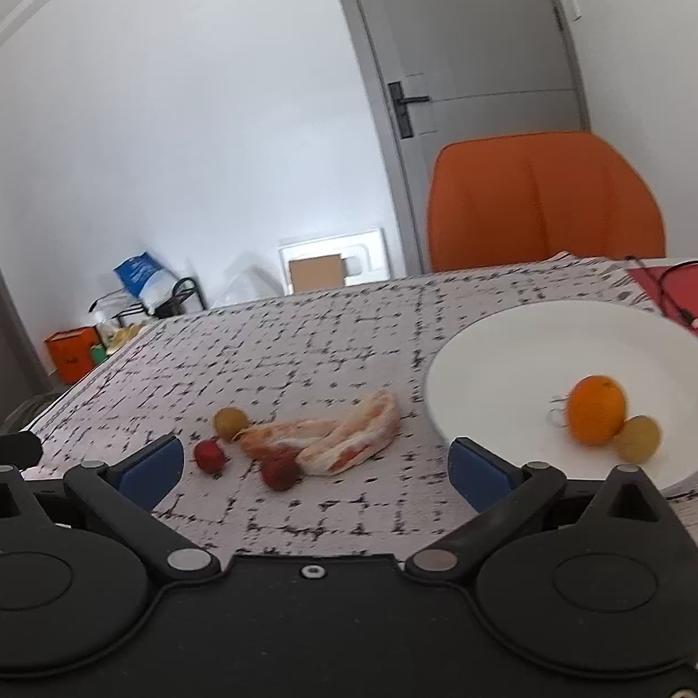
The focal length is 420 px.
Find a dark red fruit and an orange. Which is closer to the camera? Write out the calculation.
Dark red fruit: at (209, 455), depth ~ 27.8 cm
Orange: at (596, 405), depth ~ 19.5 cm
Compare the depths: 19.5 < 27.8
Closer to the camera: orange
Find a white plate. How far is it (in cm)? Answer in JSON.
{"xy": [496, 380], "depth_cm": 27.4}
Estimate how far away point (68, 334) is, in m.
2.288
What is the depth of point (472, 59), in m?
1.260
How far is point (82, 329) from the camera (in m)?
2.249
